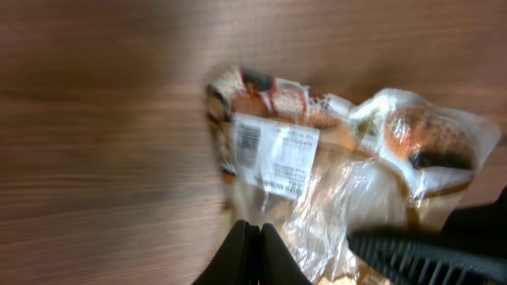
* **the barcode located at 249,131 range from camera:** 17 centimetres
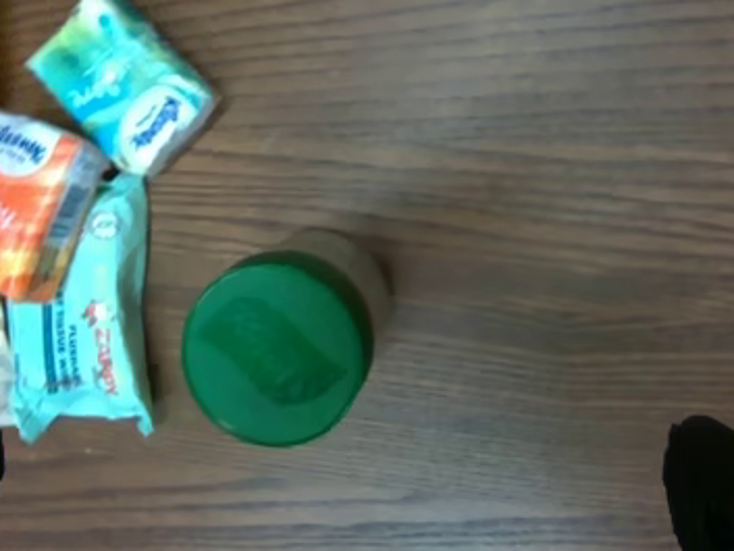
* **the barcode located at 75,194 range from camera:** 30 centimetres
